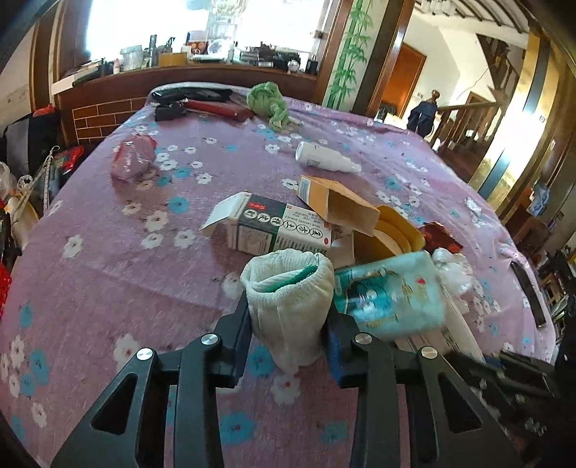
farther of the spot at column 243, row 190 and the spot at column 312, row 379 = spot at column 243, row 190
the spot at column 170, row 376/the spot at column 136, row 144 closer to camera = spot at column 170, row 376
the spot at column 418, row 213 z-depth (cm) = 29.2
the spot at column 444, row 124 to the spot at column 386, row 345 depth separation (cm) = 207.9
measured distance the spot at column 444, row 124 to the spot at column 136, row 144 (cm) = 338.4
